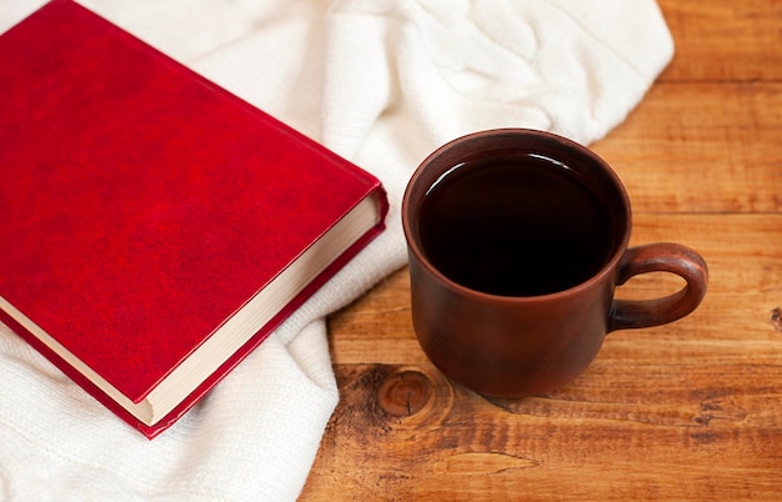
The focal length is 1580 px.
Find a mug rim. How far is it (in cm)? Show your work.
Pixel: (536, 135)
Endpoints: (401, 207), (631, 222)
Apparent size = sqrt((631 - 401)**2 + (222 - 207)**2) = 230 px
True size ~ 8.5 cm
Distance = focal length * true size / apparent size = 1580 * 8.5 / 230 = 58.4 cm
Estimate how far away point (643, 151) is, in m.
0.724
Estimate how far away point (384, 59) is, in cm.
73.6
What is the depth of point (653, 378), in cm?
64.4
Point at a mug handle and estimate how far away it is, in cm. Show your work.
Pixel: (668, 302)
Endpoints: (608, 327), (697, 254)
Apparent size = sqrt((697 - 608)**2 + (327 - 254)**2) = 115 px
True size ~ 4.4 cm
Distance = focal length * true size / apparent size = 1580 * 4.4 / 115 = 60.5 cm
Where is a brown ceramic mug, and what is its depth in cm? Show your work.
Pixel: (527, 261)
Endpoints: (402, 201), (677, 319)
Apparent size = sqrt((677 - 402)**2 + (319 - 201)**2) = 299 px
True size ~ 11.5 cm
Distance = focal length * true size / apparent size = 1580 * 11.5 / 299 = 60.8 cm
